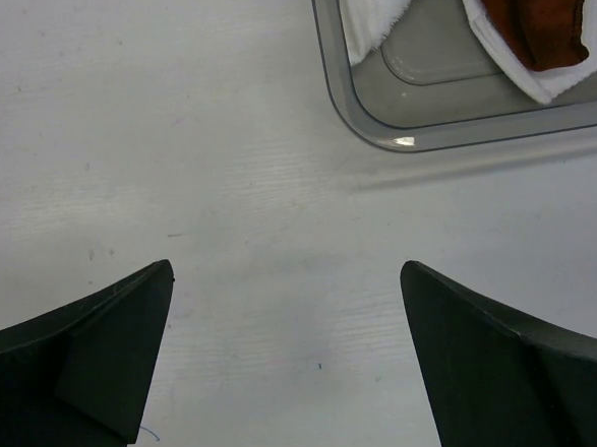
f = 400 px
1. Judging by the picture, is the gripper right of the rust-brown towel near (533, 8) or left of it?
(A) right (B) left
B
2. Is the white towel near (547, 84) located left or right of the gripper in the camera view?
(A) right (B) left
A
3. Picture-wise, is the white towel near (547, 84) up or down from the rust-brown towel near (533, 8)?
(A) down (B) up
A
